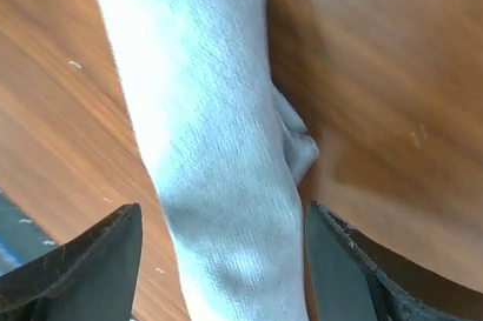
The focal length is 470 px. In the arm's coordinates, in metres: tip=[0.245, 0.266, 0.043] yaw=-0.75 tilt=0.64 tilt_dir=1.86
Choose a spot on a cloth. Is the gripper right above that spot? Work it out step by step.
Cloth: at (225, 146)
Spot straight below the gripper: (221, 212)
Gap right in the image ≈ 0.001 m
Gap up in the image ≈ 0.025 m
Image right, in the arm's axes = (cos(yaw), sin(yaw)) = (cos(-0.75), sin(-0.75)) = (0.732, -0.682)
Image up, in the arm's axes = (-sin(yaw), cos(yaw)) = (0.682, 0.732)
Move = gap right · image right + gap up · image up = 0.001 · (0.732, -0.682) + 0.025 · (0.682, 0.732) = (0.018, 0.018) m
New position = tip + move = (0.245, 0.266) + (0.018, 0.018) = (0.263, 0.284) m
Length of the move = √(0.018² + 0.018²) = 0.025 m
Lined up (within 0.02 m)? 0.025 ≥ 0.02, so no
